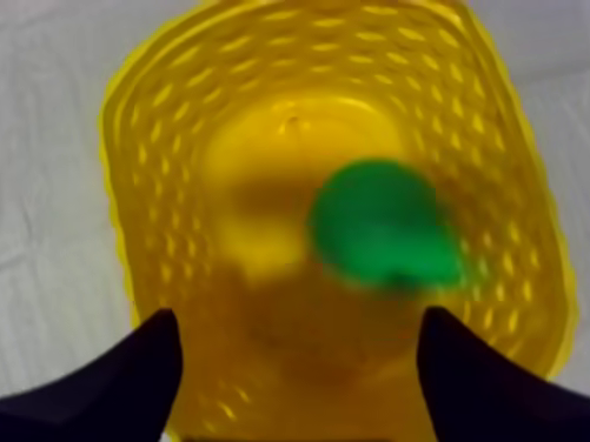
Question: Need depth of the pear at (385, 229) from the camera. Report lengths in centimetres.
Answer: 27.5 centimeters

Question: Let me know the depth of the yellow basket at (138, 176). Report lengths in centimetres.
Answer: 20.7 centimeters

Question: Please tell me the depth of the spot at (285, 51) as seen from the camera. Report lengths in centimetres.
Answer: 24.3 centimeters

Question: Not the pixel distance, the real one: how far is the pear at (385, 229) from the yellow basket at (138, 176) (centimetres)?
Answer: 14.8 centimeters

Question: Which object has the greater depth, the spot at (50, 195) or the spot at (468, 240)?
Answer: the spot at (50, 195)

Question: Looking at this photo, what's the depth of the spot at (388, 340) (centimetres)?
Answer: 26.4 centimeters

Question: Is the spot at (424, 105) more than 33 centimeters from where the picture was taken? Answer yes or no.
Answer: no

